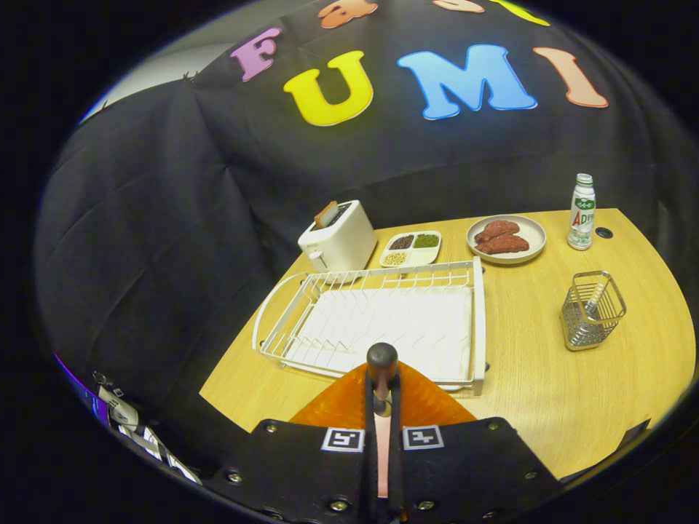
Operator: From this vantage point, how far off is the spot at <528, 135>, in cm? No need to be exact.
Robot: 44
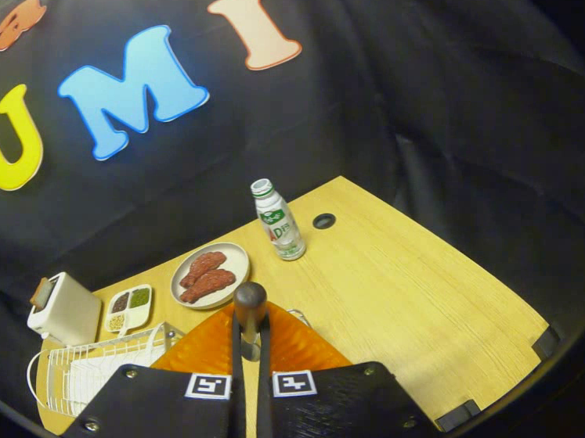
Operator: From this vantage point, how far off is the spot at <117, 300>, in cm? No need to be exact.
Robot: 54
